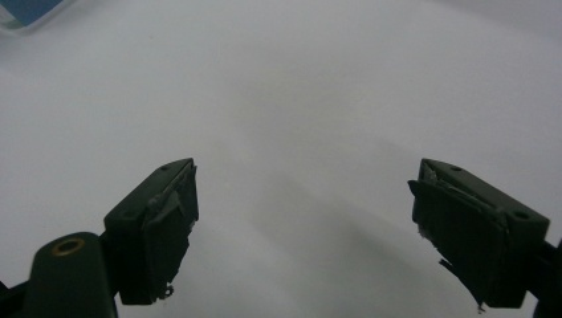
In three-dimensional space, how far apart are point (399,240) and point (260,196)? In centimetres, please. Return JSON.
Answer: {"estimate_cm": 6.8}
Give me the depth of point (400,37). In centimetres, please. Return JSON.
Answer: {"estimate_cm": 17.4}
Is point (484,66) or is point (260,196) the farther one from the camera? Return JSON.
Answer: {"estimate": "point (484,66)"}
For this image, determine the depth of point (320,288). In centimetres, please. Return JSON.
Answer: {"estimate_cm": 12.6}
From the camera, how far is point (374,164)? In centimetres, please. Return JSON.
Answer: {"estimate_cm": 14.5}
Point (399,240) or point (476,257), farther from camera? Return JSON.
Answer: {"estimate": "point (399,240)"}
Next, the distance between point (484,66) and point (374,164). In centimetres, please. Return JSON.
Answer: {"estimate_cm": 9.1}
